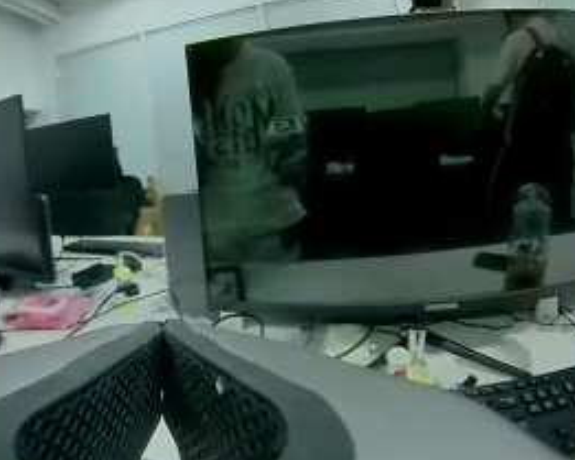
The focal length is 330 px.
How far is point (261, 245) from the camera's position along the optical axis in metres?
0.435

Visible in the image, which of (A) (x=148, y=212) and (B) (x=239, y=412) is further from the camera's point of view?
(A) (x=148, y=212)

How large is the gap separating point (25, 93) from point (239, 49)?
387.5cm

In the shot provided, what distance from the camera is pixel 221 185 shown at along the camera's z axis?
41.4cm

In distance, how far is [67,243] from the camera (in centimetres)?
103.8

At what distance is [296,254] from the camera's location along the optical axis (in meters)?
0.438

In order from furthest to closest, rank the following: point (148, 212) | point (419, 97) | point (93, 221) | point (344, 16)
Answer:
point (344, 16)
point (148, 212)
point (93, 221)
point (419, 97)

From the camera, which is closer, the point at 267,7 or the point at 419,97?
the point at 419,97

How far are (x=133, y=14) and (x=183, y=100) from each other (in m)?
1.142

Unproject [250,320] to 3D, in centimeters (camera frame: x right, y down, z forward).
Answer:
(-6.3, 16.5, 61.7)

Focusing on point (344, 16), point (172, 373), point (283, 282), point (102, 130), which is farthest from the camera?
point (344, 16)

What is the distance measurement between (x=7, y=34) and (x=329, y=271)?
4.157 m

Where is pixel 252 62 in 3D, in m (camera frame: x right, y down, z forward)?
(-0.033, -0.200, 0.372)

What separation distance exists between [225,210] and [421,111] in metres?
0.265

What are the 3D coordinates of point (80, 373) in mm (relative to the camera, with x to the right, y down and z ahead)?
(-47, 38, 69)

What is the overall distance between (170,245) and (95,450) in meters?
0.547

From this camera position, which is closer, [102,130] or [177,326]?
[177,326]

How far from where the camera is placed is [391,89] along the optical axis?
15.02 inches

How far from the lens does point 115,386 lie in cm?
7.9

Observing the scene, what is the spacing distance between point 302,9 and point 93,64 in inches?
90.39

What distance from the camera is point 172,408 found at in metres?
0.103

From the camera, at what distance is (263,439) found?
76 mm

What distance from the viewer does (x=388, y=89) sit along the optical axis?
38.1 cm
